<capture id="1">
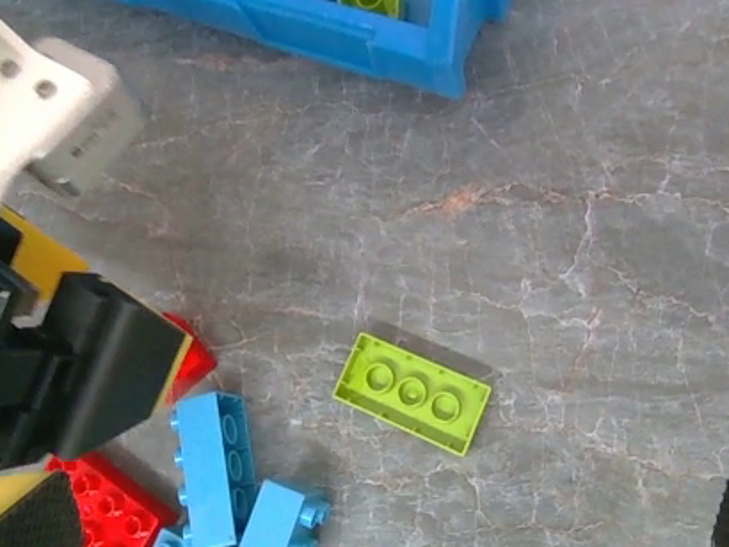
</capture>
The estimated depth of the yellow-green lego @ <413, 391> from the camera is 31.1 centimeters.
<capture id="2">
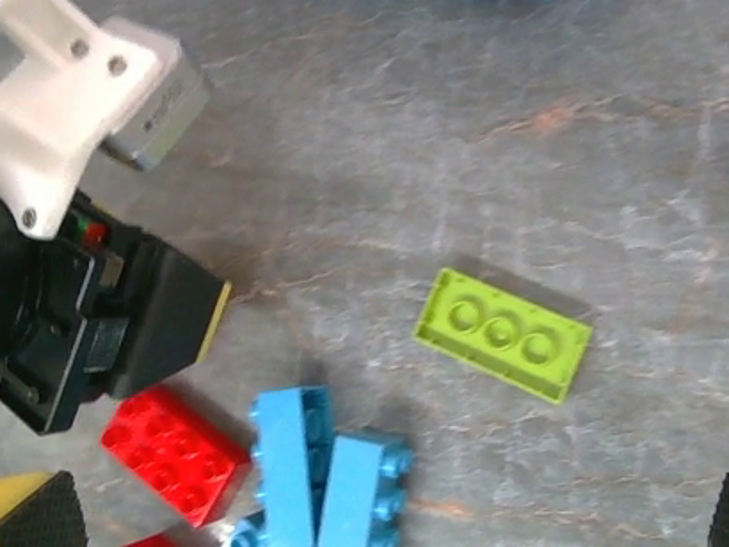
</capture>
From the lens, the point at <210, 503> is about 29.8 centimeters away.
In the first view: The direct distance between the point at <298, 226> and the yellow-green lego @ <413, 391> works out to 10.3 centimeters.
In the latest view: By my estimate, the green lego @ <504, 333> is 27.9 centimeters from the camera.
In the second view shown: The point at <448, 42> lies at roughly 31.3 centimeters from the camera.
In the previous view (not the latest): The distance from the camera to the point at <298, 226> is 35.3 centimeters.
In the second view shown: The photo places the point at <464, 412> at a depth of 28.8 centimeters.
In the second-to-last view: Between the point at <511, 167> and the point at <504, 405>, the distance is 11.4 centimeters.
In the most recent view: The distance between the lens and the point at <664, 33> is 28.2 centimeters.
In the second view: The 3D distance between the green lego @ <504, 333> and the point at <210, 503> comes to 14.2 centimeters.
